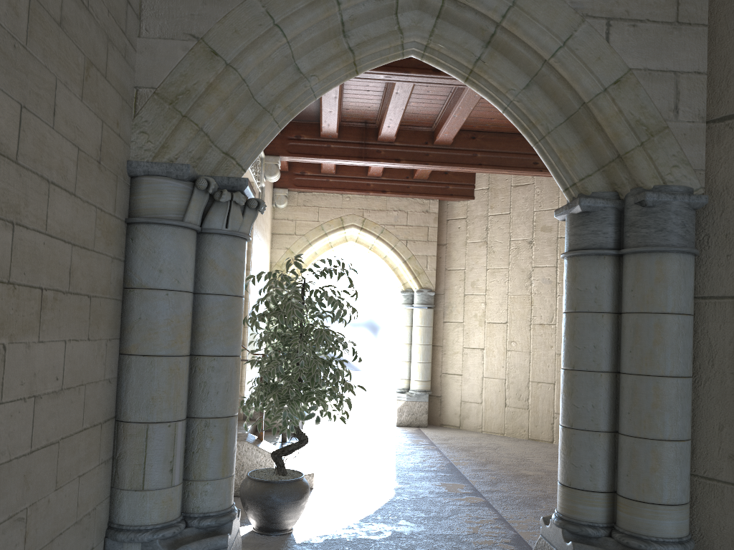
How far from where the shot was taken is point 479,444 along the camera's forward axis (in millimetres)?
6980

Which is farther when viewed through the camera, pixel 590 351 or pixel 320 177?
pixel 320 177

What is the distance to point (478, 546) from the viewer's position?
11.7 feet

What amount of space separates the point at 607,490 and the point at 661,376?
1.62 feet

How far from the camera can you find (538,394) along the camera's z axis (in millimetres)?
7394

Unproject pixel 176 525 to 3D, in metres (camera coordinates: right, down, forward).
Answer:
(-0.68, 0.79, 2.26)

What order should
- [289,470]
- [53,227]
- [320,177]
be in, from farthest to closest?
[320,177], [289,470], [53,227]

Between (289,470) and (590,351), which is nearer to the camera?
(590,351)

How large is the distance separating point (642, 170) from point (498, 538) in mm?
2310

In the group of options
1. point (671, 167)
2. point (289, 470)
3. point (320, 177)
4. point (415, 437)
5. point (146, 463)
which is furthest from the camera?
point (320, 177)

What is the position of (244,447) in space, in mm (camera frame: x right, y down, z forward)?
(-844, 986, 4386)

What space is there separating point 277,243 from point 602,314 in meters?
6.01

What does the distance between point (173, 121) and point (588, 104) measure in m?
1.55

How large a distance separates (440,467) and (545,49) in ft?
13.4

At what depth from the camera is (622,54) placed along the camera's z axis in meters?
2.40

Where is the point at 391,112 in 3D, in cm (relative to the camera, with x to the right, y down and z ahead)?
(21, -172, 568)

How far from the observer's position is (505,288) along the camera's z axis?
25.5 ft

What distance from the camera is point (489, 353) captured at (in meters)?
7.85

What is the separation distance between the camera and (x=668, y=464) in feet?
7.57

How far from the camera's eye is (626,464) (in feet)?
7.82

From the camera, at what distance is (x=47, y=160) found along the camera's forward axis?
1602 millimetres

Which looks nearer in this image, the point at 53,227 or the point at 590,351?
the point at 53,227

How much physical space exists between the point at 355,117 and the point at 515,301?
2941 millimetres
